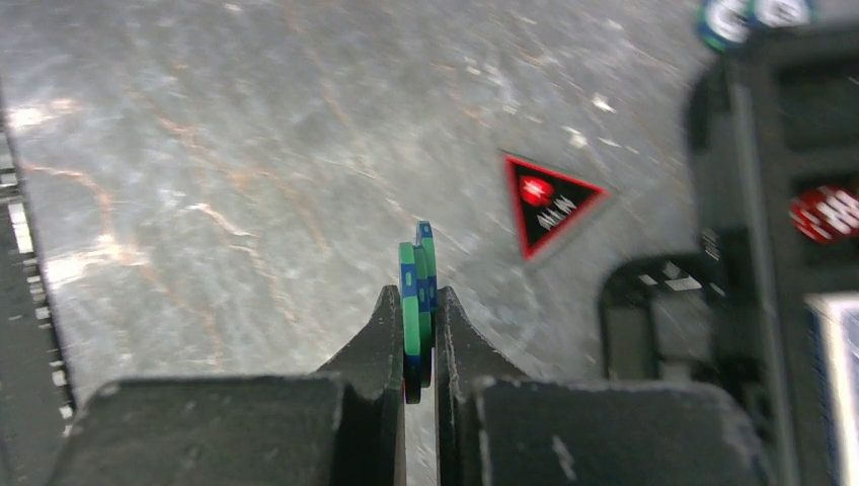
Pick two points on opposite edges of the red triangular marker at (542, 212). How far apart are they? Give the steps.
Real size ≈ 5.0 cm
Endpoints: (526, 257), (557, 172)
Size in pixels = sqrt((557 - 526)^2 + (257 - 172)^2) = 90 px
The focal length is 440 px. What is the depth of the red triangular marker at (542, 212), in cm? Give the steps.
Distance from the camera = focal length * real size / size in pixels = 440 * 5.0 / 90 = 24.4 cm
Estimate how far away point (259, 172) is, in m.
0.260
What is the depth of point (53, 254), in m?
0.267
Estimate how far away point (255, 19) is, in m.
0.264
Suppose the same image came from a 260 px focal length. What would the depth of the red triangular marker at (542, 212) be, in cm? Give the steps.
Distance from the camera = focal length * real size / size in pixels = 260 * 5.0 / 90 = 14.4 cm
